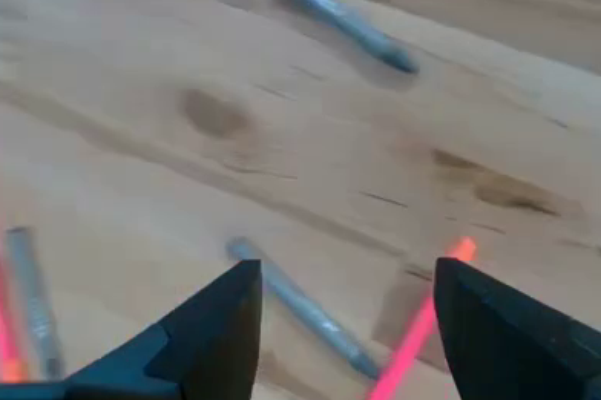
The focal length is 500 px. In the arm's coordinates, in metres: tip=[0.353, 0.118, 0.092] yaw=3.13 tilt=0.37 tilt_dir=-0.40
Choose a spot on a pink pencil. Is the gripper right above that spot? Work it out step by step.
Pink pencil: pixel (397, 367)
Where the gripper would land: (417, 190)
Offset right in the image ≈ -0.004 m
Offset up in the image ≈ -0.079 m
Image right, in the arm's axes = (cos(yaw), sin(yaw)) = (cos(3.13), sin(3.13)) = (-1.000, 0.012)
Image up, in the arm's axes = (-sin(yaw), cos(yaw)) = (-0.012, -1.000)
Move = offset right × image right + offset up × image up = -0.004 × (-1.000, 0.012) + (-0.079) × (-0.012, -1.000) = (0.005, 0.079) m
New position = tip + move = (0.353, 0.118) + (0.005, 0.079) = (0.358, 0.197) m
Length of the move = √(0.005² + 0.079²) = 0.079 m
Lined up (within 0.02 m)? 0.079 ≥ 0.02, so no
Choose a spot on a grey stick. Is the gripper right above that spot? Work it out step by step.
Grey stick: pixel (301, 310)
Where the gripper would land: (417, 190)
Offset right in the image ≈ -0.047 m
Offset up in the image ≈ -0.058 m
Image right, in the arm's axes = (cos(yaw), sin(yaw)) = (cos(3.13), sin(3.13)) = (-1.000, 0.012)
Image up, in the arm's axes = (-sin(yaw), cos(yaw)) = (-0.012, -1.000)
Move = offset right × image right + offset up × image up = -0.047 × (-1.000, 0.012) + (-0.058) × (-0.012, -1.000) = (0.048, 0.057) m
New position = tip + move = (0.353, 0.118) + (0.048, 0.057) = (0.401, 0.175) m
Length of the move = √(0.048² + 0.057²) = 0.075 m
Lined up (within 0.02 m)? 0.075 ≥ 0.02, so no
